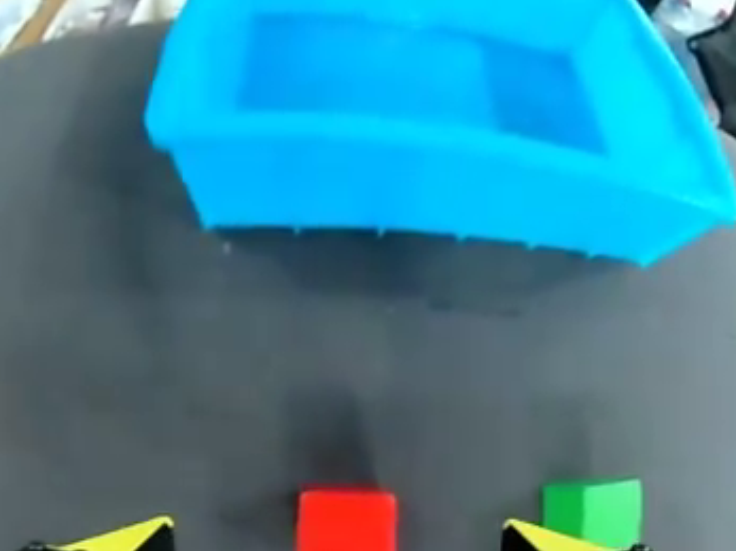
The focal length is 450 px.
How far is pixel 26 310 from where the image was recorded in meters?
0.152

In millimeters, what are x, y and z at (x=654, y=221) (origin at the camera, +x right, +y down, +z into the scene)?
(121, -29, 163)

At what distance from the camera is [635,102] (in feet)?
0.673

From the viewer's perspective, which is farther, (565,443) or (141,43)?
(141,43)

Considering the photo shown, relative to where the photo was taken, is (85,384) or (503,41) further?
(503,41)

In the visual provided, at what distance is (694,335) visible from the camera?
0.201m

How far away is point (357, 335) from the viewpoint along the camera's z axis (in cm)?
17.0

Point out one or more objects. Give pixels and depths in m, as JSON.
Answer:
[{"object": "blue plastic box", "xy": [425, 196], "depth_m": 0.161}, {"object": "green cube", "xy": [590, 511], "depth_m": 0.130}, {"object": "red cube", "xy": [344, 539], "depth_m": 0.116}]

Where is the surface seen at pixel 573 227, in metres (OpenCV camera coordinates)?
(0.087, -0.023, 0.177)

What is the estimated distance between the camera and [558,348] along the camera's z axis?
0.182 metres

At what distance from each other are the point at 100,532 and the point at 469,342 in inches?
6.52

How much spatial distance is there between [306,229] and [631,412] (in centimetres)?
16.9

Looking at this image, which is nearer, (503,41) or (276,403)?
(276,403)

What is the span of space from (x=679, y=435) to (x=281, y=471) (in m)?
0.195

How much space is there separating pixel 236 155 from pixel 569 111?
0.202 metres

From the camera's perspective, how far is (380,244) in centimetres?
18.7

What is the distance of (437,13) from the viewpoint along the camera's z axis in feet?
0.780

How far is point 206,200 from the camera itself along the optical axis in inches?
6.30
